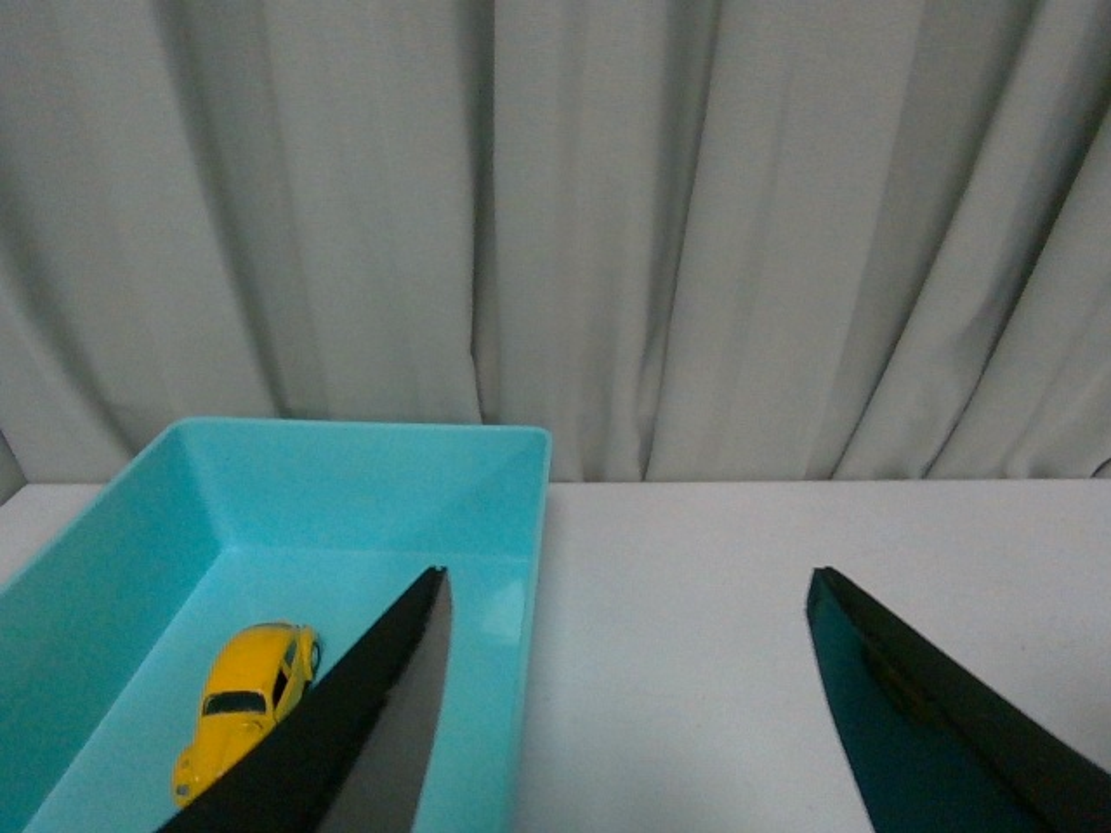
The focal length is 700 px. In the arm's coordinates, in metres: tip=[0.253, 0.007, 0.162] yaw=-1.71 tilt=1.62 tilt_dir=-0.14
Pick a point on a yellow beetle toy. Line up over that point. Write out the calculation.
Yellow beetle toy: pixel (245, 700)
Spot straight below the gripper: below the image
Error right in the image ~ -0.151 m
Error up in the image ~ 0.150 m
Image right, in the arm's axes = (cos(yaw), sin(yaw)) = (cos(-1.71), sin(-1.71)) = (-0.139, -0.990)
Image up, in the arm's axes = (-sin(yaw), cos(yaw)) = (0.990, -0.139)
Move = error right * image right + error up * image up = -0.151 * (-0.139, -0.990) + 0.150 * (0.990, -0.139) = (0.169, 0.129) m
Goal = tip + move = (0.253, 0.007) + (0.169, 0.129) = (0.422, 0.136) m
Length of the move = sqrt(0.169**2 + 0.129**2) = 0.213 m
Already lined up (within 0.02 m)? 0.213 >= 0.02, so no
